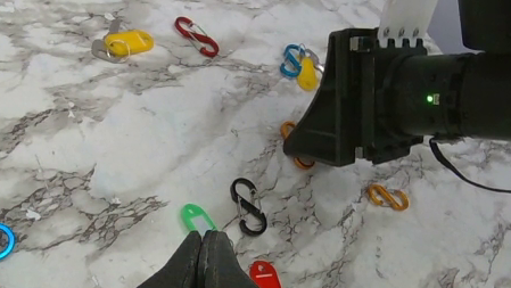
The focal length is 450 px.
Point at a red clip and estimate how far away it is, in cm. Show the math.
Location: (200, 36)
Opposite edges: (177, 18), (217, 55)
Size in pixels = √((217 - 177)² + (55 - 18)²) = 54 px
True size ≈ 5.4 cm
Distance from the camera = focal length · true size / size in pixels = 450 · 5.4 / 54 = 45.0 cm
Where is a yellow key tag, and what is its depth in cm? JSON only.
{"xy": [306, 80], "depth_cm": 47.5}
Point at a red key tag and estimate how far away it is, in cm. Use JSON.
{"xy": [263, 273], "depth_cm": 33.5}
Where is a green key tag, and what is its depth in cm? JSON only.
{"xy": [195, 219], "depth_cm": 32.8}
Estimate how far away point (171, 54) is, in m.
0.409
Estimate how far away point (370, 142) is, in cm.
32.4
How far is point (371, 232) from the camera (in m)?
0.413
